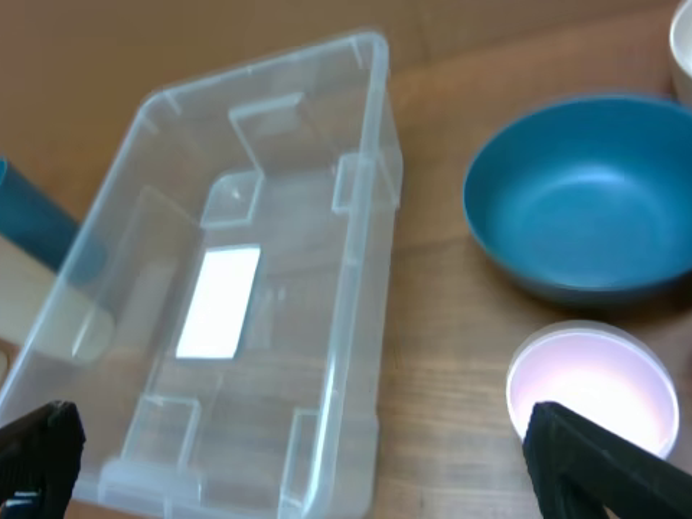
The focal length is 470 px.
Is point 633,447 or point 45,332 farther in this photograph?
point 45,332

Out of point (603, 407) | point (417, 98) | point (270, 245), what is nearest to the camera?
point (603, 407)

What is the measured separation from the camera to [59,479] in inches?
3.25

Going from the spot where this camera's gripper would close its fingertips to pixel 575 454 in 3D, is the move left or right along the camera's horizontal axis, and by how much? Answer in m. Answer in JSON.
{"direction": "right", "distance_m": 0.048}

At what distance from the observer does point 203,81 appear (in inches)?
18.28

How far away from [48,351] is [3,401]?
0.048m

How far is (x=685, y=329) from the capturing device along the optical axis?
331 mm

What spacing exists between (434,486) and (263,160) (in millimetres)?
376

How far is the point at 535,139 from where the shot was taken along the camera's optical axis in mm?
400

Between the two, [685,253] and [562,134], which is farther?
[562,134]

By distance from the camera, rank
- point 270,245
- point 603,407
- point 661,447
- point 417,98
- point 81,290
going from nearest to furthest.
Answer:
point 661,447 < point 603,407 < point 81,290 < point 270,245 < point 417,98

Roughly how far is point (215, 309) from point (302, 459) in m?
0.181

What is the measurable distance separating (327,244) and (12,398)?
30.0 centimetres

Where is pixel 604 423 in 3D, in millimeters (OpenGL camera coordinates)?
(133, -85, -257)

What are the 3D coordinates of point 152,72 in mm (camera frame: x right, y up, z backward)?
(-273, 263, -630)

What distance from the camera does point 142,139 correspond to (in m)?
0.471

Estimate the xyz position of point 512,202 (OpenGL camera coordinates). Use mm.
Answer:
(141, 49, -417)

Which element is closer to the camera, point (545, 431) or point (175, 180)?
point (545, 431)

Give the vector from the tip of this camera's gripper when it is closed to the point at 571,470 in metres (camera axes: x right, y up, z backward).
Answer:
(0.048, -0.002, 0.011)

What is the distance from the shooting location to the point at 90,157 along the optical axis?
747mm

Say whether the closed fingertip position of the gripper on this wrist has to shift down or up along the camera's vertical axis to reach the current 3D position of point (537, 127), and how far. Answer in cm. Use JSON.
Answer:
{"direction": "up", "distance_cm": 14.1}

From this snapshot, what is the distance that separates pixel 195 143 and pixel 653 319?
0.464 metres

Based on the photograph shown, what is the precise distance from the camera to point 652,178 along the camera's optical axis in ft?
1.254

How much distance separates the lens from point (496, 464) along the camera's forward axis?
0.323m

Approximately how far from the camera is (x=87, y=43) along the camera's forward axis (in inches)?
23.54

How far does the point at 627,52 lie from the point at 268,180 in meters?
0.382

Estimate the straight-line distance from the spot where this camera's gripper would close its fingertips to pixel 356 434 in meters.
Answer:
0.240
